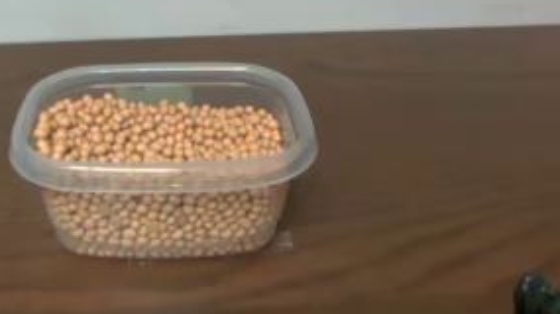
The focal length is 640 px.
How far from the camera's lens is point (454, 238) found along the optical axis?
15.25 inches

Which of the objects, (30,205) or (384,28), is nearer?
(30,205)

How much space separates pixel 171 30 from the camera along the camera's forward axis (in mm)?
601

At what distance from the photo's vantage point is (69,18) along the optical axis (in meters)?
0.57

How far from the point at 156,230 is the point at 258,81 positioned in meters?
0.12

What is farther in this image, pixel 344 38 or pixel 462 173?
pixel 344 38

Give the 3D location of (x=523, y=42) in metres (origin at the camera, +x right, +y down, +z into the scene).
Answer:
(0.226, -0.110, 0.641)

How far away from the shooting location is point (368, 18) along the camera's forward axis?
2.095 ft

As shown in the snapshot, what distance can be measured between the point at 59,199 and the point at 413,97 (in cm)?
31.8

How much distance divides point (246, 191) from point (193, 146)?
0.06m

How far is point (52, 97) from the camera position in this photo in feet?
1.17

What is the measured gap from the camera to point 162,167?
0.30 metres

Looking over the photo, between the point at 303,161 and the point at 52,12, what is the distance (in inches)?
14.09

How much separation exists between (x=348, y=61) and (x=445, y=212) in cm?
21.4

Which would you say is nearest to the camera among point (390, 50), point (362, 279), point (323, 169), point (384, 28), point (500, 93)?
point (362, 279)

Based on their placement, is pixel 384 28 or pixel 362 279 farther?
pixel 384 28

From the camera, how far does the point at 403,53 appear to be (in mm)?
605

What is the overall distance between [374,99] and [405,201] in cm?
13.5

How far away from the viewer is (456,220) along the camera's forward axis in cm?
40.2

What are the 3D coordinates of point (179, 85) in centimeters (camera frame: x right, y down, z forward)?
(-6.2, -4.4, 38.7)

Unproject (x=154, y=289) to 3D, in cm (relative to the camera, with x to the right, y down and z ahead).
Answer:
(-6.6, 6.9, 33.0)

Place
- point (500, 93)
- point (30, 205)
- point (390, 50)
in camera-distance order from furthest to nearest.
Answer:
point (390, 50) > point (500, 93) > point (30, 205)

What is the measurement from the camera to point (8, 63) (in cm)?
53.6
